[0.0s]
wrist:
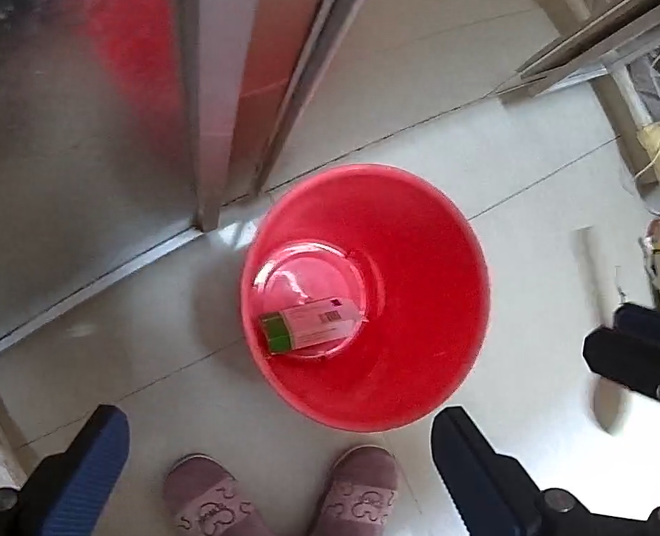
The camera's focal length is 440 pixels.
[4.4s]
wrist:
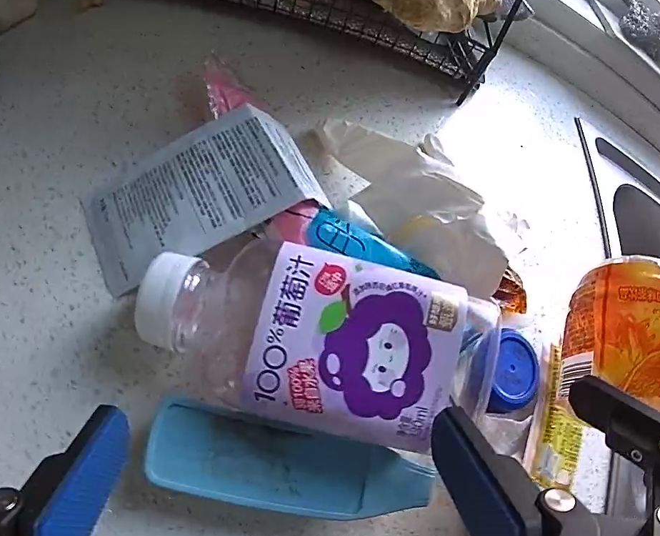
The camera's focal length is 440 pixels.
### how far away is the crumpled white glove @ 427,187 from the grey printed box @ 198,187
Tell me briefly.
11.2 cm or so.

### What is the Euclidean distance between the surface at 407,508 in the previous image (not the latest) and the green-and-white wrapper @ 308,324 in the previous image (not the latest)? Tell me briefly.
Roughly 32.5 cm in a straight line.

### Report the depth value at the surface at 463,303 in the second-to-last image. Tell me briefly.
38.2 cm.

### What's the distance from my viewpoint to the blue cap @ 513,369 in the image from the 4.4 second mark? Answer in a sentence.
It's about 21.0 cm away.

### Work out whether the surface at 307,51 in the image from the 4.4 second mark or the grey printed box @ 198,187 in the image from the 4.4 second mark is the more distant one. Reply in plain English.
the surface at 307,51 in the image from the 4.4 second mark

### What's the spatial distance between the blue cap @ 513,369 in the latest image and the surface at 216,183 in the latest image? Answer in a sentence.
It comes to 17.4 cm.

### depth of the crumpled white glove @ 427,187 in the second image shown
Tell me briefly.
About 21.5 cm.

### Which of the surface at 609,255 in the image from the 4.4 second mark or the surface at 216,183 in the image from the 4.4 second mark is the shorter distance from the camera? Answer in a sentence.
The surface at 216,183 in the image from the 4.4 second mark is the nearer one.

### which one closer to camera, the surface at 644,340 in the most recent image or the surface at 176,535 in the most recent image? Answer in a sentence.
The surface at 644,340 in the most recent image is the nearer one.

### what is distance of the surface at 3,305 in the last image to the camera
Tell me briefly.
16.0 cm or so.

